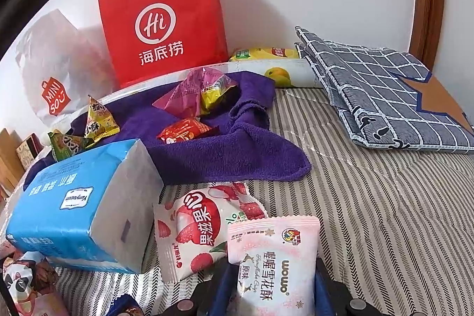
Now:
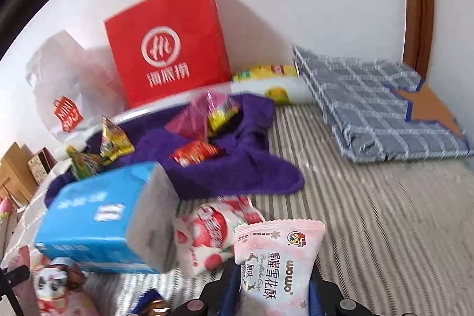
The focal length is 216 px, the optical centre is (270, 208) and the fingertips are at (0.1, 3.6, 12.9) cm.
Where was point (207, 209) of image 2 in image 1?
[196, 196]
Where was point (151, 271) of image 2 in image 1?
[126, 271]
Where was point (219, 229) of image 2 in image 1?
[210, 221]
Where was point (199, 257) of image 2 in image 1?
[184, 255]
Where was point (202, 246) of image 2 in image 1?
[188, 242]
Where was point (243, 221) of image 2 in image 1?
[240, 212]
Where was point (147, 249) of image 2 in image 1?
[119, 244]
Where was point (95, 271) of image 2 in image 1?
[67, 267]
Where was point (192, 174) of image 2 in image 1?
[178, 154]
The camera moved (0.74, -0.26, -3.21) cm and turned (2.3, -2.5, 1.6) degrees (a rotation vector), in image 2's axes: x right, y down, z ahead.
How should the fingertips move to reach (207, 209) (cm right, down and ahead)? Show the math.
In image 1: (196, 196)
Lens distortion: small
With the camera's turn undone = (196, 196) rotated by (-2.3, 2.5, -1.6) degrees = (206, 207)
Shift in y = 207 - 209 = -2 px, too small to triangulate
Depth by eye ≈ 17.5 cm
Right of the camera ≈ -5.3 cm
Down from the camera ≈ 0.0 cm
Offset = (right, down, depth) - fingertips = (-5.3, 0.0, 17.5) - (0.1, 3.6, 12.9) = (-5.4, -3.6, 4.6) cm
Is that point where the fingertips would close? no
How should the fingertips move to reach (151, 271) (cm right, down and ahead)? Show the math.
In image 1: (126, 271)
Lens distortion: too large to triangulate
Depth by eye ≈ 14.9 cm
Right of the camera ≈ -9.6 cm
Down from the camera ≈ 5.1 cm
Offset = (right, down, depth) - fingertips = (-9.6, 5.1, 14.9) - (0.1, 3.6, 12.9) = (-9.7, 1.5, 2.0) cm
Is that point where the fingertips would close? no
